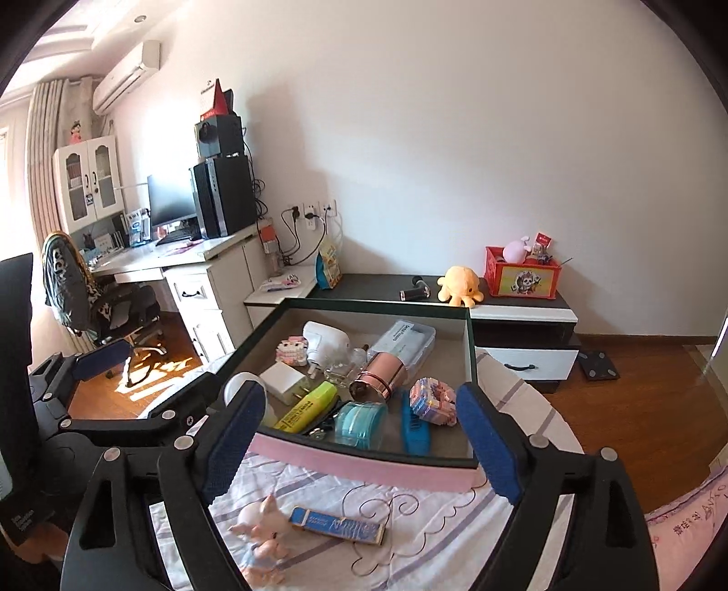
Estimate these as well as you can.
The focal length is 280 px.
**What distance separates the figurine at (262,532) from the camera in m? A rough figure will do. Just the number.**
0.15

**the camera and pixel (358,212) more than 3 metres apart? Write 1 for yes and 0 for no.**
0

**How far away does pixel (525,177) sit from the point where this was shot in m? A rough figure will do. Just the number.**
1.02

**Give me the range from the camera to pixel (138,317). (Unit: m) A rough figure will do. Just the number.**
1.37

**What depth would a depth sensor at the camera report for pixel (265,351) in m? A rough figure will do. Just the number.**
0.38

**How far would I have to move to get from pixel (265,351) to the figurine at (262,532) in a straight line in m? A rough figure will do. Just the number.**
0.26

